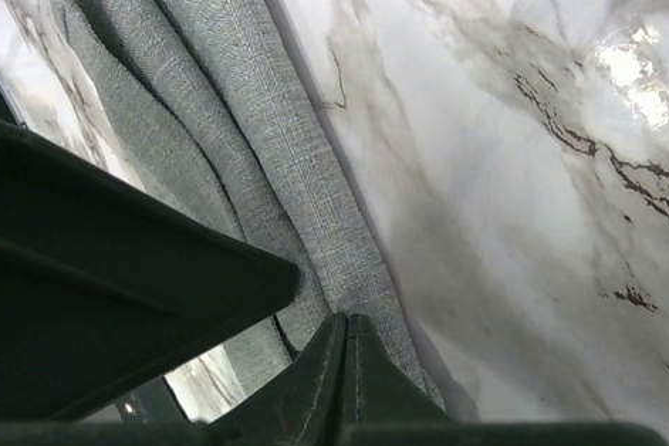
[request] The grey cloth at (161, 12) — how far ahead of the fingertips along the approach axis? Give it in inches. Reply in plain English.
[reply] Around 3.1 inches forward.
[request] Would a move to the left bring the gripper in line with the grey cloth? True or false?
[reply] true
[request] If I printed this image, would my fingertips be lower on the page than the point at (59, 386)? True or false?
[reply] False.
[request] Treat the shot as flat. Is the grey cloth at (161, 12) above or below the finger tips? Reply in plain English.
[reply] In the shot, the grey cloth at (161, 12) is above the finger tips.
